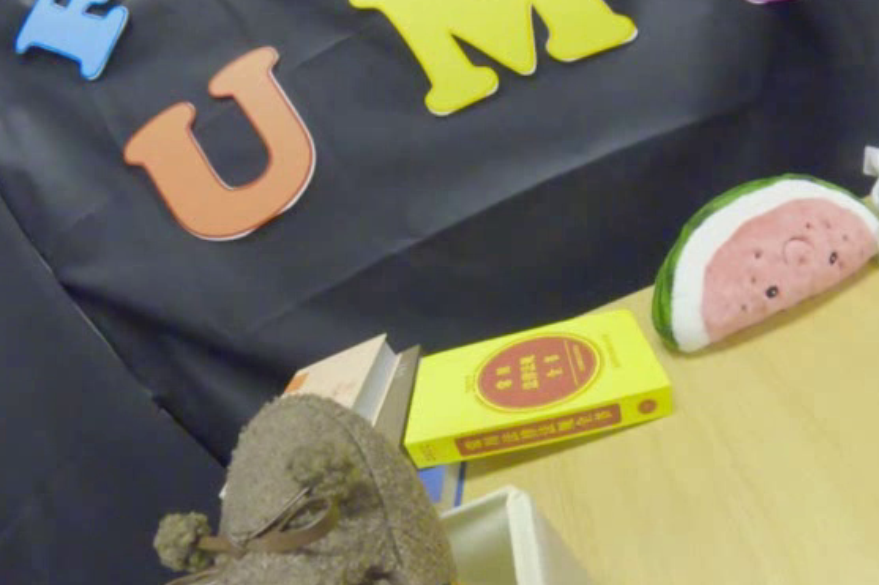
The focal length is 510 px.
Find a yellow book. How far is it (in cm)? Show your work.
Position in the image: (538, 387)
Opposite edges: (409, 419), (658, 358)
Size in the image = sqrt((658 - 409)^2 + (419 - 358)^2) = 256 px
Physical size: about 26.3 cm
Distance = focal length * physical size / size in the image = 510 * 26.3 / 256 = 52.4 cm
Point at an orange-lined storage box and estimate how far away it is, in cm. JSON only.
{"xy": [531, 576], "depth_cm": 20.1}
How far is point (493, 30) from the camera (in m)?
0.609
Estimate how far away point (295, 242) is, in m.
0.794
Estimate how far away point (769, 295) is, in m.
0.463
